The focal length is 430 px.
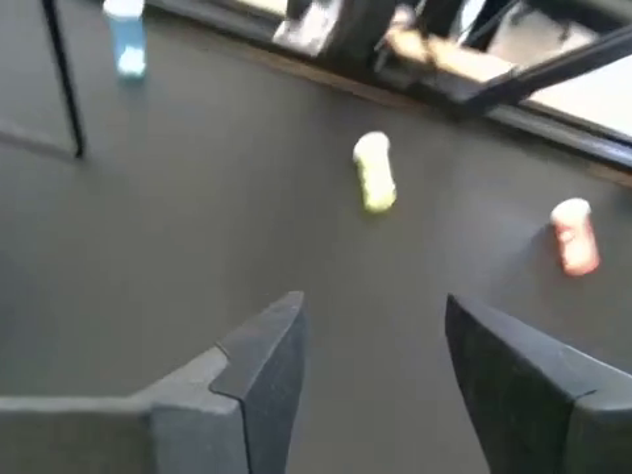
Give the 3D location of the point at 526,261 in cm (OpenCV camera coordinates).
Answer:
(17.1, 2.0, 33.9)

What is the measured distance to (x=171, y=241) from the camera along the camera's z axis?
28.4 centimetres

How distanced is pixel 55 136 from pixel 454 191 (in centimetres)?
32.3

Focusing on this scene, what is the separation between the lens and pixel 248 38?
44.6 centimetres

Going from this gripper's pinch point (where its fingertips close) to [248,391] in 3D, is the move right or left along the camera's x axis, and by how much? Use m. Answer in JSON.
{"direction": "left", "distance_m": 0.025}

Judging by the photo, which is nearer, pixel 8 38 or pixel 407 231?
pixel 407 231

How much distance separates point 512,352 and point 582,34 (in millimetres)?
860

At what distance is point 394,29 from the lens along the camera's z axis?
47.3 cm

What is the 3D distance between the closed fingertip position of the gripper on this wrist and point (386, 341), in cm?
16.9

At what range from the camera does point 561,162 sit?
44.3 cm

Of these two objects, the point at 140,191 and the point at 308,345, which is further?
the point at 140,191

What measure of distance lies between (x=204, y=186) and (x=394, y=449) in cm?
21.8

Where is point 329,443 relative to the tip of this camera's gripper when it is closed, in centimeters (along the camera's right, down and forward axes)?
(-0.8, 8.9, 11.4)

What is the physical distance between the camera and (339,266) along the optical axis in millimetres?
299

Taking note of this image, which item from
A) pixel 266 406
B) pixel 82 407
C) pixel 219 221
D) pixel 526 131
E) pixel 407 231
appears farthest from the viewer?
pixel 526 131

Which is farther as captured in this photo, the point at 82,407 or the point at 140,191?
the point at 140,191

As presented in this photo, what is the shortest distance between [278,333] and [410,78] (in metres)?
0.423

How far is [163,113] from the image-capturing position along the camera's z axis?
363 millimetres

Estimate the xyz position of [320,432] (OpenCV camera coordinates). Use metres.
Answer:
(0.003, 0.104, 0.226)

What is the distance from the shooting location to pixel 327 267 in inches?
11.65

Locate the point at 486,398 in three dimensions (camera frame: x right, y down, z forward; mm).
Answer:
(33, 31, 80)

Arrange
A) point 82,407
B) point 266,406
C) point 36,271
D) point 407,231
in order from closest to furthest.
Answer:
point 82,407
point 266,406
point 36,271
point 407,231

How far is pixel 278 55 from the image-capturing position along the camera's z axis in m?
0.447

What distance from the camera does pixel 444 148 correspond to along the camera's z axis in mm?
415

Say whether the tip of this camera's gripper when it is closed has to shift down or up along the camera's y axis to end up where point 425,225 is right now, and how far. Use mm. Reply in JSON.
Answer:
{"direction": "up", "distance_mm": 29}

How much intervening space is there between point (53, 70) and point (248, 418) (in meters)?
0.407

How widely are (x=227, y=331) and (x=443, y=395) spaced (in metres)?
0.135
